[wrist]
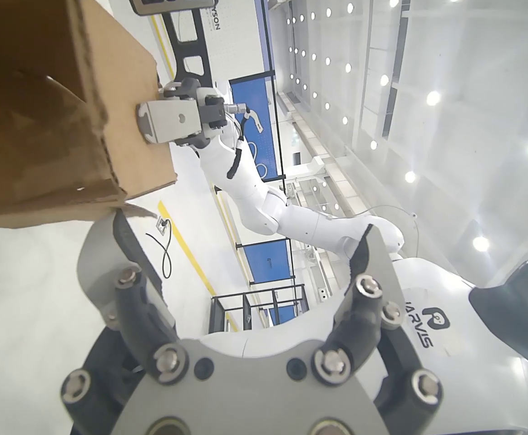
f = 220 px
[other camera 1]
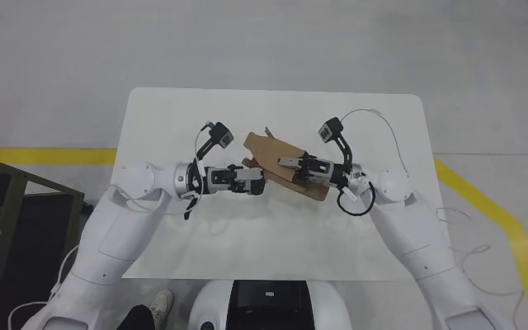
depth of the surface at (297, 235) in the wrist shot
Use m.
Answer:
0.54
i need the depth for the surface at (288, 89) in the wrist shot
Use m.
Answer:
7.70
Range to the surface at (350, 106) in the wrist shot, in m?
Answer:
5.79
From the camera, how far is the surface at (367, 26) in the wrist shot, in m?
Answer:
4.51
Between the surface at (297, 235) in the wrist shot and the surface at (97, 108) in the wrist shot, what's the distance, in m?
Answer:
0.50
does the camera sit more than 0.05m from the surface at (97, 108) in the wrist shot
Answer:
Yes
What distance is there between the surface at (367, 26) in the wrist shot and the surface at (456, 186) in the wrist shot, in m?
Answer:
3.83
